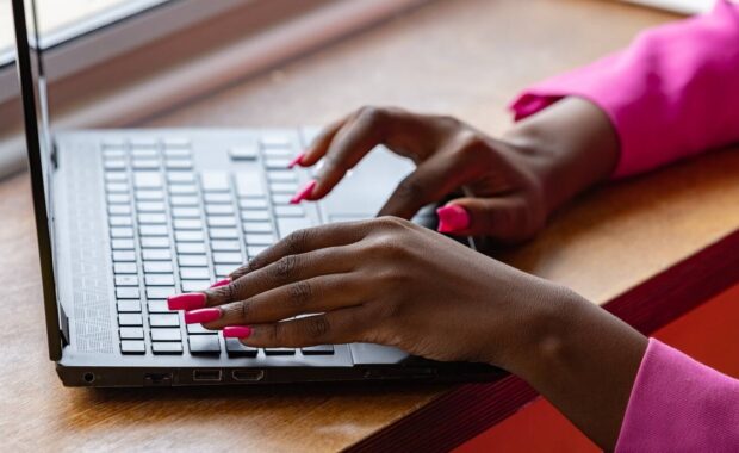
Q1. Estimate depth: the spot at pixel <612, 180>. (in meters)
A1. 1.89

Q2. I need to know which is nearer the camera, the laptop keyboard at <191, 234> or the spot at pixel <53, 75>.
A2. laptop keyboard at <191, 234>

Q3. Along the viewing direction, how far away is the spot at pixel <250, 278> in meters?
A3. 1.50

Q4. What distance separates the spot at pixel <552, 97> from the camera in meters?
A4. 1.92

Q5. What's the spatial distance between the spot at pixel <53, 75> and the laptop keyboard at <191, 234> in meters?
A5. 0.40

